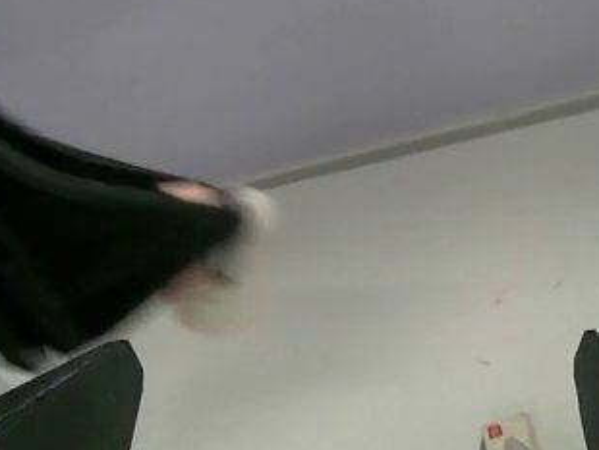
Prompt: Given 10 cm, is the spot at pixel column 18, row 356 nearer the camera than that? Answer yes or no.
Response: no

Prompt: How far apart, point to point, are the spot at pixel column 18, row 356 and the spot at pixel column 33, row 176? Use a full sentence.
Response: The spot at pixel column 18, row 356 and the spot at pixel column 33, row 176 are 6.3 cm apart.

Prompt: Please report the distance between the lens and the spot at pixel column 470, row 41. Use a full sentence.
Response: In this image, the depth of the spot at pixel column 470, row 41 is roughly 66.9 cm.

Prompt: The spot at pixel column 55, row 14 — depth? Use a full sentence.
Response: The spot at pixel column 55, row 14 appears at a camera distance of 80.0 cm.

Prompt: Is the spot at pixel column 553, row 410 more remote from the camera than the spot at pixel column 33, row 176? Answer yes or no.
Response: yes

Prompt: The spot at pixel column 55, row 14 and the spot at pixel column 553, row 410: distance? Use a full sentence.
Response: As the crow flies, the spot at pixel column 55, row 14 to the spot at pixel column 553, row 410 is 62.0 cm.

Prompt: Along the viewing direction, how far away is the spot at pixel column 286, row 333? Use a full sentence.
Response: Relative to the camera, the spot at pixel column 286, row 333 sits at a depth of 64.1 cm.

